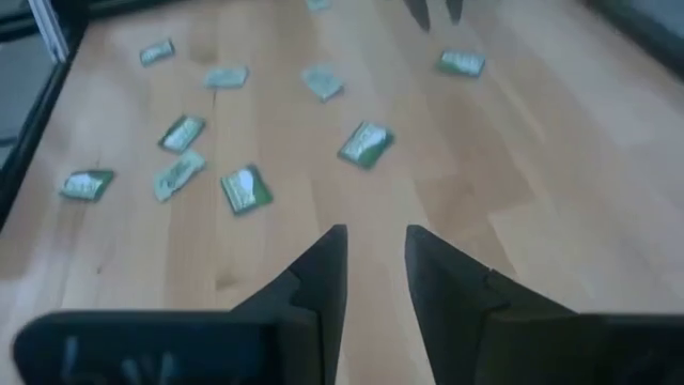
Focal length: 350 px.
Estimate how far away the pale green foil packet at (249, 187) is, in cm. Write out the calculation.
Real size ≈ 3.8 cm
Edge pixels: (228, 198), (263, 181)
Size in the image = sqrt((263 - 228)^2 + (198 - 181)^2) = 39 px
Distance from the camera = focal length * real size / size in the image = 350 * 3.8 / 39 = 34.1 cm
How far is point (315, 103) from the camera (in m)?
0.402
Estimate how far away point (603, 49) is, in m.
0.390
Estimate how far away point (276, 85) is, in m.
0.431
